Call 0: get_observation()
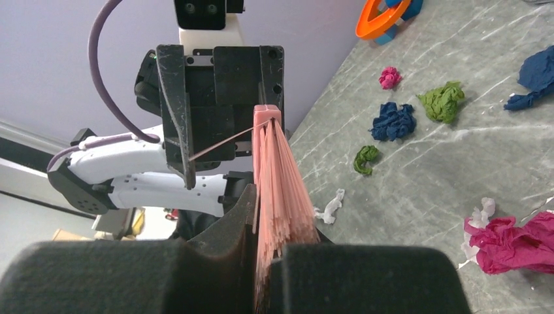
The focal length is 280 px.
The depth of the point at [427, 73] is 40.8 cm.
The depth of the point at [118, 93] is 65.9 cm.
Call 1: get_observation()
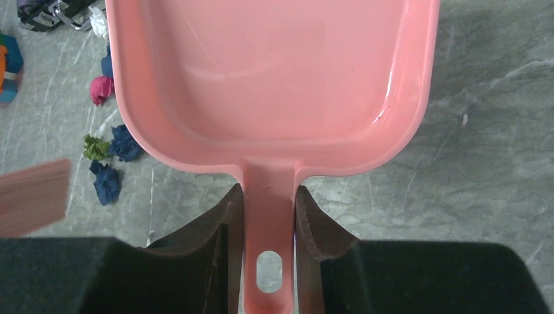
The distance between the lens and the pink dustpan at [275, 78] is 14.4 cm.
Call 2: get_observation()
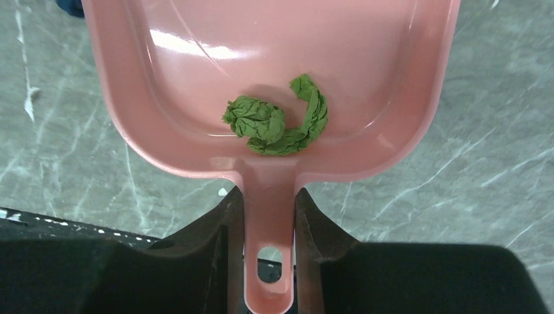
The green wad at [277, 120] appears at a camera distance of 13.0 cm.
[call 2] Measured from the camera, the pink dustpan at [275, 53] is 13.3 cm away.
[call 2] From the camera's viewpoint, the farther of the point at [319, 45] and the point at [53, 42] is the point at [53, 42].
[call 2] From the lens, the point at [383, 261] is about 3.2 cm away.
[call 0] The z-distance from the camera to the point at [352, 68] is 61.1 cm.
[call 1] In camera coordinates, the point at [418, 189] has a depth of 22.9 cm.
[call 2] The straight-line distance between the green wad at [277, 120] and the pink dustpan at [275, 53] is 3.2 cm.
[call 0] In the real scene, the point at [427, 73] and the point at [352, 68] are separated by 22.3 cm, point to point.
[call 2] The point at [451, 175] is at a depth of 26.0 cm.
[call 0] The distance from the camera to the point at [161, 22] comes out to 59.4 cm.
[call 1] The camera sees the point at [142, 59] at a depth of 13.4 cm.
